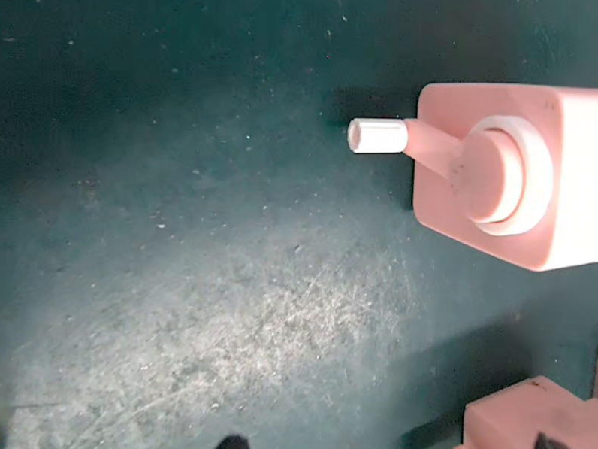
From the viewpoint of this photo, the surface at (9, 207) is 157 mm away.
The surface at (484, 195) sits 143 mm from the camera.
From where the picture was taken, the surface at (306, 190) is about 188 mm away.
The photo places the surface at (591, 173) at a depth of 137 mm.
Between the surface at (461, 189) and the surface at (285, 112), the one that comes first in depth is the surface at (461, 189).
